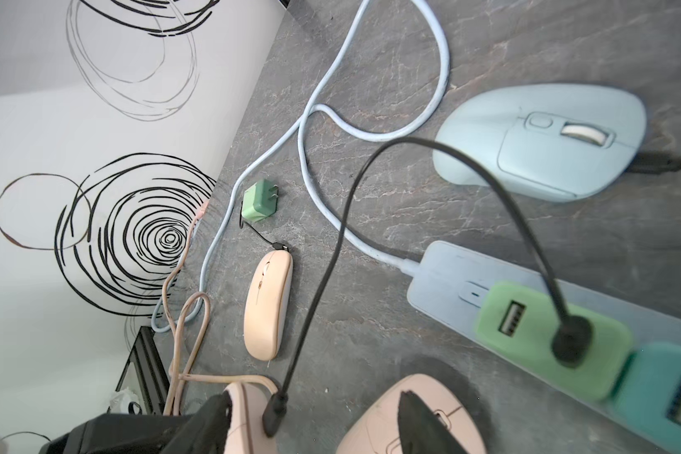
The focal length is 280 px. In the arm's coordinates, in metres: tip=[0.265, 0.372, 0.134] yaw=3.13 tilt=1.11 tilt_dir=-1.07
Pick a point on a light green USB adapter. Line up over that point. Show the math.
Light green USB adapter: pixel (526, 323)
Spot straight below the gripper: (441, 398)
Offset right in the picture: about 0.058 m
Offset up in the picture: about 0.025 m
Picture right, in the arm's axes = (cos(yaw), sin(yaw)) = (cos(3.13), sin(3.13)) = (-1.000, 0.012)
Picture up, in the arm's axes = (-sin(yaw), cos(yaw)) = (-0.012, -1.000)
Move = offset right * picture right + offset up * picture up = 0.058 * (-1.000, 0.012) + 0.025 * (-0.012, -1.000) = (-0.058, -0.024) m
New position = tip + move = (0.265, 0.372) + (-0.058, -0.024) = (0.207, 0.348) m
Length of the move = sqrt((-0.058)^2 + (-0.024)^2) = 0.063 m
Lined up before the move (within 0.02 m)? 0.063 >= 0.02, so no
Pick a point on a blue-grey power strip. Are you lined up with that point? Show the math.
Blue-grey power strip: pixel (441, 275)
Spot straight below the gripper: (441, 398)
Offset right in the picture: about 0.016 m
Offset up in the picture: about 0.063 m
Picture right, in the arm's axes = (cos(yaw), sin(yaw)) = (cos(3.13), sin(3.13)) = (-1.000, 0.012)
Picture up, in the arm's axes = (-sin(yaw), cos(yaw)) = (-0.012, -1.000)
Move = offset right * picture right + offset up * picture up = 0.016 * (-1.000, 0.012) + 0.063 * (-0.012, -1.000) = (-0.017, -0.063) m
New position = tip + move = (0.265, 0.372) + (-0.017, -0.063) = (0.248, 0.309) m
Length of the move = sqrt((-0.017)^2 + (-0.063)^2) = 0.065 m
Lined up (within 0.02 m)? 0.065 >= 0.02, so no
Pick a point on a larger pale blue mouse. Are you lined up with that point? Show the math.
Larger pale blue mouse: pixel (539, 137)
Spot straight below the gripper: (441, 398)
Offset right in the picture: about 0.082 m
Offset up in the picture: about 0.120 m
Picture right, in the arm's axes = (cos(yaw), sin(yaw)) = (cos(3.13), sin(3.13)) = (-1.000, 0.012)
Picture up, in the arm's axes = (-sin(yaw), cos(yaw)) = (-0.012, -1.000)
Move = offset right * picture right + offset up * picture up = 0.082 * (-1.000, 0.012) + 0.120 * (-0.012, -1.000) = (-0.083, -0.119) m
New position = tip + move = (0.265, 0.372) + (-0.083, -0.119) = (0.182, 0.253) m
Length of the move = sqrt((-0.083)^2 + (-0.119)^2) = 0.145 m
Lined up (within 0.02 m)? 0.145 >= 0.02, so no
